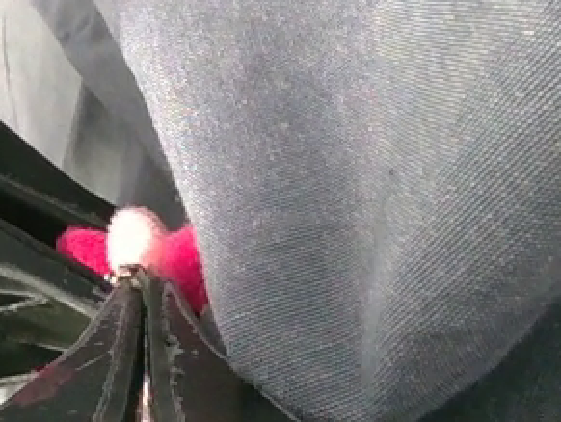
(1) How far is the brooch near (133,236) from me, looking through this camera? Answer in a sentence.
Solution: Seen from the camera, the brooch near (133,236) lies at a depth of 151 mm.
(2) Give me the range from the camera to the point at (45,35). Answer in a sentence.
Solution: Measured from the camera, the point at (45,35) is 280 mm away.
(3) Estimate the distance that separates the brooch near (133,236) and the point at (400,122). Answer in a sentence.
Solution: The distance from the brooch near (133,236) to the point at (400,122) is 65 mm.
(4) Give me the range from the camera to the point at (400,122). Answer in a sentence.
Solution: Along the camera's viewing axis, the point at (400,122) is 108 mm out.
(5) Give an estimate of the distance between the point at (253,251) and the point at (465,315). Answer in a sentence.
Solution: The point at (465,315) lies at a distance from the point at (253,251) of about 32 mm.
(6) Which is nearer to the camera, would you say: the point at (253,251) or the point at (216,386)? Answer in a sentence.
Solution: The point at (253,251) and the point at (216,386) differ in depth, and the closer of them is the point at (216,386).
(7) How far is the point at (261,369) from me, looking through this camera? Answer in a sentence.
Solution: The image puts the point at (261,369) at a depth of 115 mm.
